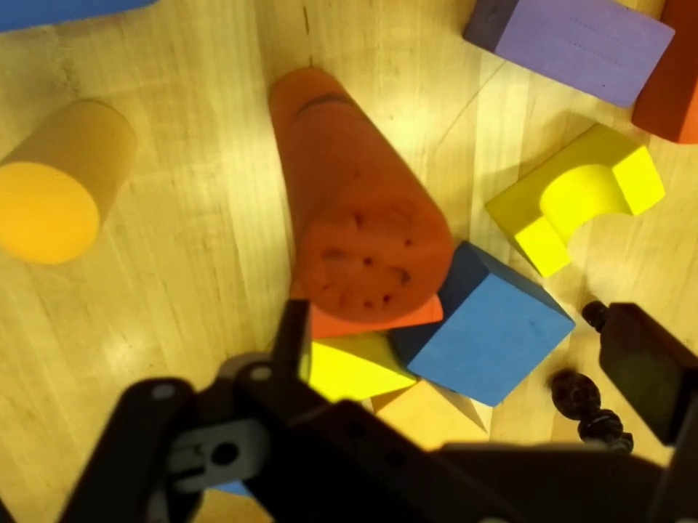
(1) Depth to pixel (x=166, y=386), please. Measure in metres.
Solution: 0.107 m
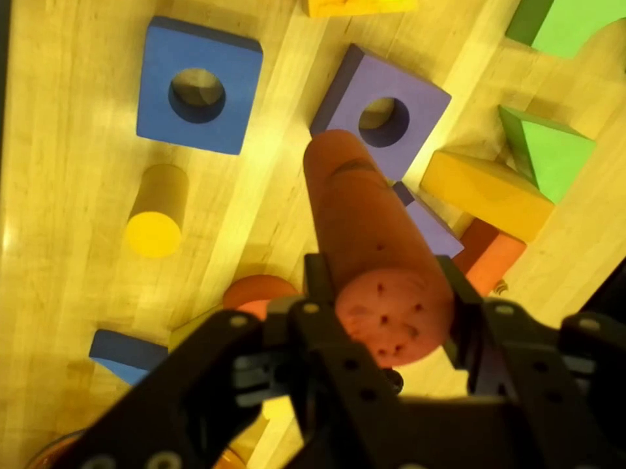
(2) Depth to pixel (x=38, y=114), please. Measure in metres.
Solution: 0.342 m
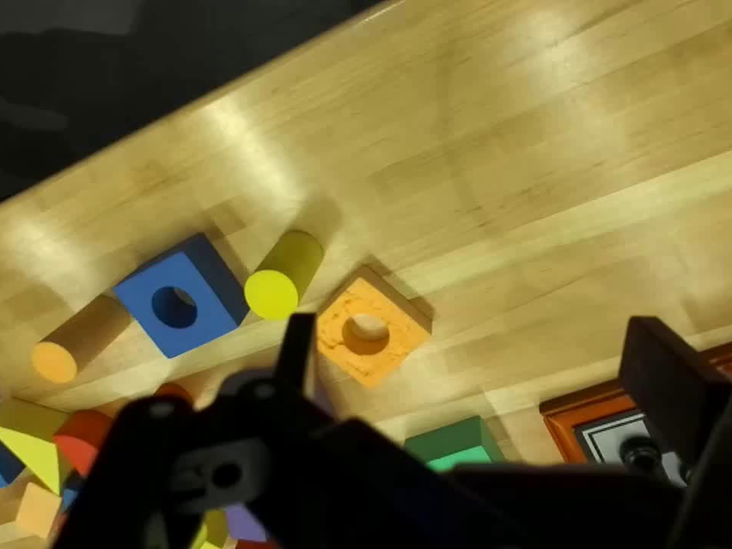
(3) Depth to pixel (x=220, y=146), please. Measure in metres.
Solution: 0.415 m
